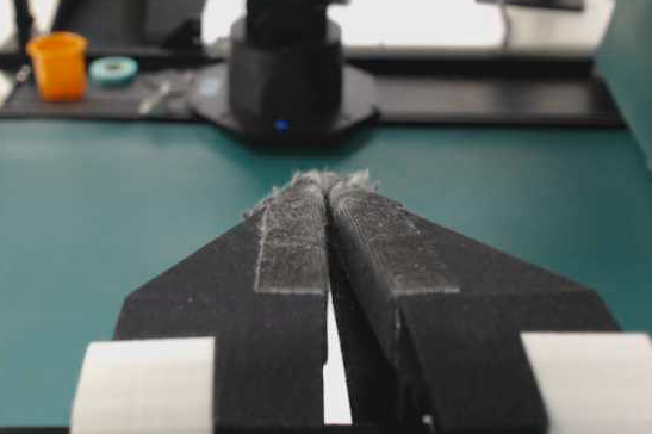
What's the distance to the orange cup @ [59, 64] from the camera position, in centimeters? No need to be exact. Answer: 86 cm.
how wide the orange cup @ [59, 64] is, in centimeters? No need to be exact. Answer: 6 cm.
